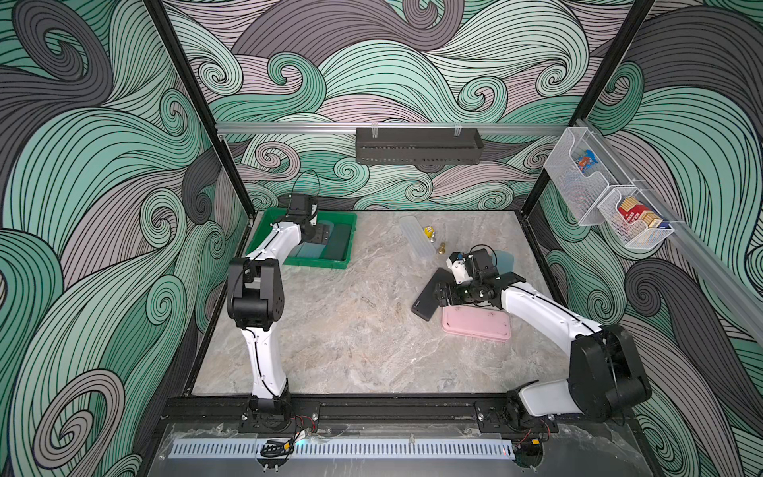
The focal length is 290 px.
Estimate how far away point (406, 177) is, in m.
1.149
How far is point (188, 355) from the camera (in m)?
0.867
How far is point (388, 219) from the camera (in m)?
1.216
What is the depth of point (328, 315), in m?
0.936
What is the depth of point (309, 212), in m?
0.835
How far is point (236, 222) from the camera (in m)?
1.167
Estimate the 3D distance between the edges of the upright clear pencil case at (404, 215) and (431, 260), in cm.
23.1
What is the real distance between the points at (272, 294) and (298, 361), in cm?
39.3
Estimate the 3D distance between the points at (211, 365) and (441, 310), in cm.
70.6
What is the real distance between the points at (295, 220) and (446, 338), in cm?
57.4
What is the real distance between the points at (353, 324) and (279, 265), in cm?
43.7
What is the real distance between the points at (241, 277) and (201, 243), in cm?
49.1
